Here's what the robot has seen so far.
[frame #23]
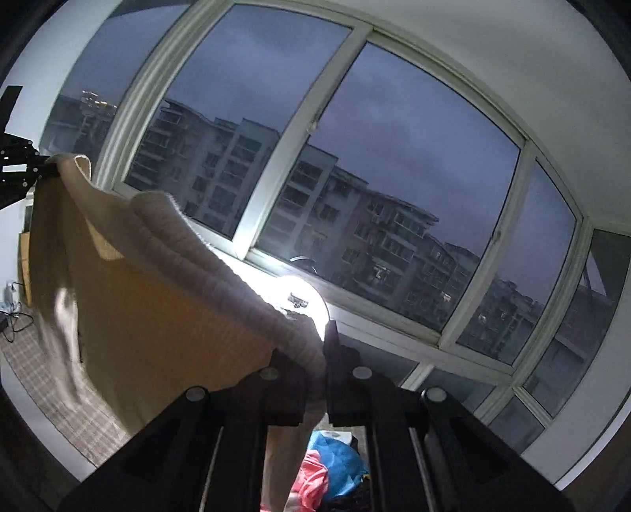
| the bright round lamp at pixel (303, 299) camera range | 684 mm |
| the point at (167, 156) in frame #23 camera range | 771 mm |
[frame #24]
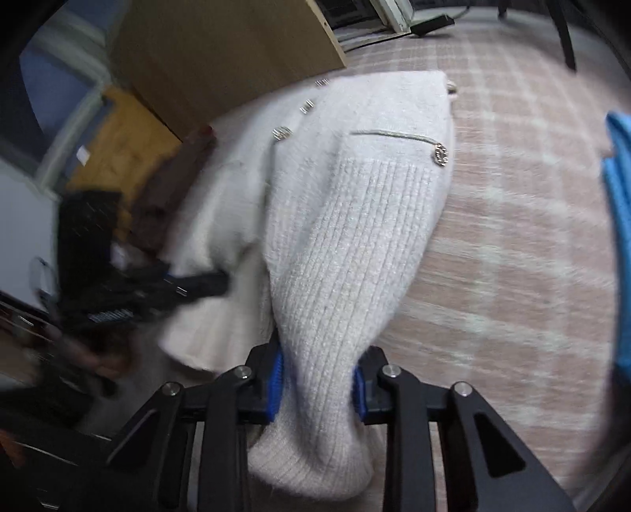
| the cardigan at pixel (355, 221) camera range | 101 mm |
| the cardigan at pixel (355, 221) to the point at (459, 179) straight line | 61 mm |
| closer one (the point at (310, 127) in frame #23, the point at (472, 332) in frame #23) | The point at (310, 127) in frame #23 |
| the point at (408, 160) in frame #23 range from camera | 802 mm |
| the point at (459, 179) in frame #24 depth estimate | 103 mm |
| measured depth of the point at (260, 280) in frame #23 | 768 mm |
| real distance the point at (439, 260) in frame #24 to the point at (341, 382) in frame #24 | 66 mm |
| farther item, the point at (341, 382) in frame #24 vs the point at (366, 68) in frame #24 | The point at (366, 68) in frame #24 |
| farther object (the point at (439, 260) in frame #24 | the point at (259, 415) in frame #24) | The point at (439, 260) in frame #24 |
